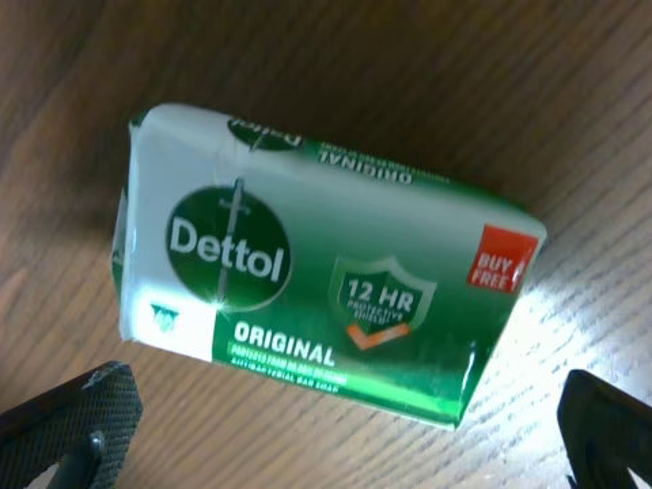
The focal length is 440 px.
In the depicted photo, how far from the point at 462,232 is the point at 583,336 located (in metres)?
0.06

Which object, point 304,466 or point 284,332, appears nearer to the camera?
point 284,332

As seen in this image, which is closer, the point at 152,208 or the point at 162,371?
the point at 152,208

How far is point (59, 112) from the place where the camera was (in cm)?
11.8

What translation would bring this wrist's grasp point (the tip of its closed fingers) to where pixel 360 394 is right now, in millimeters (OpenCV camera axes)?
(5, 0, 7)

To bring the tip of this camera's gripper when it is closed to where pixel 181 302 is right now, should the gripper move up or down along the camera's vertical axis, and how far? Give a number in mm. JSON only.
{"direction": "up", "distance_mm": 22}

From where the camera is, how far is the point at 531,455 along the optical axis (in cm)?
13.4

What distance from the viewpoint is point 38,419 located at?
7.2cm

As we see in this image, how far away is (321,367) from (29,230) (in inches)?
3.85

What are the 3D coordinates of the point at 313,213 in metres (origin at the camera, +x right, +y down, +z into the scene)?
(-0.002, -0.006, 0.089)

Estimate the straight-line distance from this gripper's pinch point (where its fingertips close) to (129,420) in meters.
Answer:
0.05

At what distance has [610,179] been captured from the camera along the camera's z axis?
10.3cm

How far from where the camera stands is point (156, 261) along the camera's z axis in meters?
0.10

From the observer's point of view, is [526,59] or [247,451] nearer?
[526,59]

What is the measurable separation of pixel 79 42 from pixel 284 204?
0.07 metres

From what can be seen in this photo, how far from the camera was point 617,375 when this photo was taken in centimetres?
12.0

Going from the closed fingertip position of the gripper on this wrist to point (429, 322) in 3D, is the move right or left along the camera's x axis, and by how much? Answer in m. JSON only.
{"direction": "right", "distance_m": 0.019}

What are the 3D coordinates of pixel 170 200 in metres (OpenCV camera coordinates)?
(-0.032, -0.009, 0.092)

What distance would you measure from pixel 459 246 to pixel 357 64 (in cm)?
4.9

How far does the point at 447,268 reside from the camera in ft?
0.29

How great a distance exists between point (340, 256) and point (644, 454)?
2.42 inches

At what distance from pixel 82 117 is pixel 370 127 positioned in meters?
0.08

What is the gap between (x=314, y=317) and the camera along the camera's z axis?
0.312 ft

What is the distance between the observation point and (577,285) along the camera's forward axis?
113 millimetres

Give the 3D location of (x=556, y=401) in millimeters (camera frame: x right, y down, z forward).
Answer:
(68, 46, 126)
